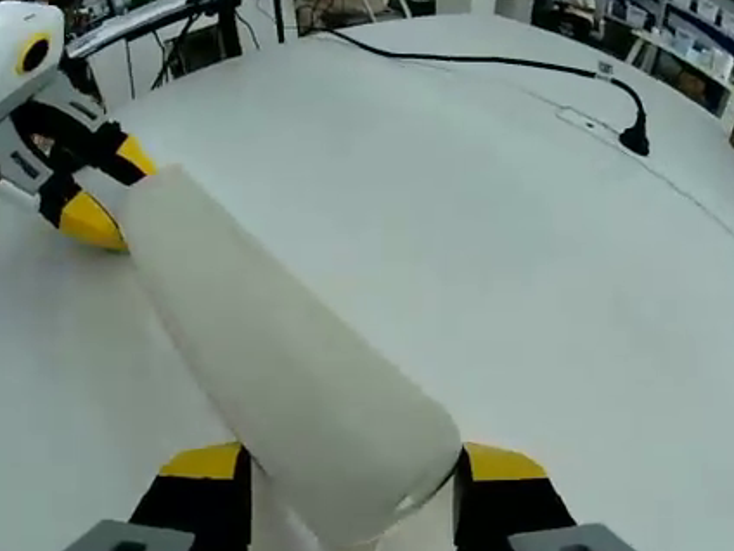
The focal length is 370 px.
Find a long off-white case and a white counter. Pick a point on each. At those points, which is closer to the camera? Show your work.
Long off-white case: at (274, 357), depth ≈ 12.5 cm
White counter: at (516, 229), depth ≈ 21.0 cm
Compare the depths: 12.5 < 21.0
Answer: long off-white case
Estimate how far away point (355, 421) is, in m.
0.108
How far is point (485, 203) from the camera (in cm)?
22.5
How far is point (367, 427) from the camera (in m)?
0.106
